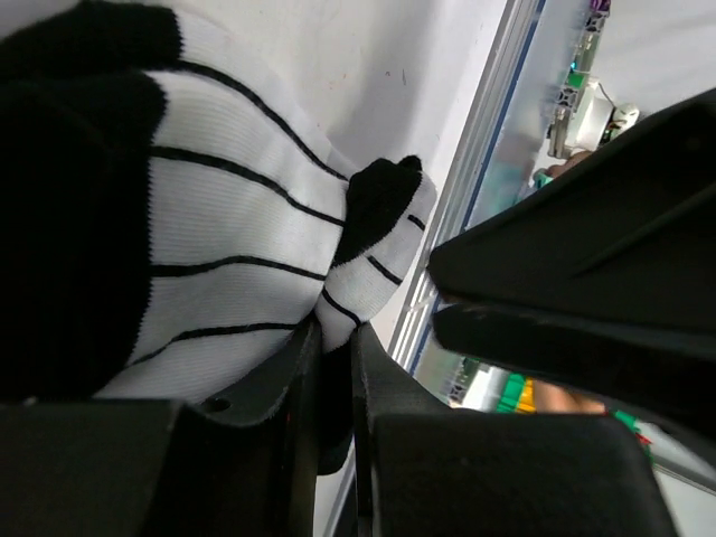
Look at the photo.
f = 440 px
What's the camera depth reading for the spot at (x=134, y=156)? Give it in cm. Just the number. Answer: 6
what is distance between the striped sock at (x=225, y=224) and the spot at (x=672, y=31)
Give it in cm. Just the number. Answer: 178
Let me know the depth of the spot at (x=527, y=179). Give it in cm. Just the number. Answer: 70
